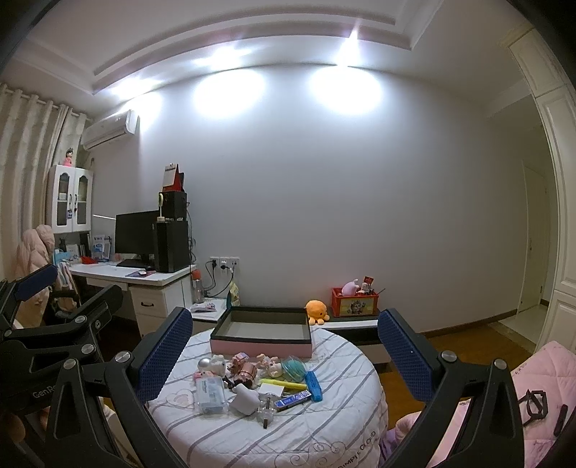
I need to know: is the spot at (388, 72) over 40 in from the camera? Yes.
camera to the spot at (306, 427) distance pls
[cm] 29.9 cm.
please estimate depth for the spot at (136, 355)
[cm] 7.1 cm.
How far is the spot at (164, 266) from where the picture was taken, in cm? 142.0 cm.
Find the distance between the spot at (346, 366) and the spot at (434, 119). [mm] 2263 mm.
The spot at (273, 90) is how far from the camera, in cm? 158.8 cm.
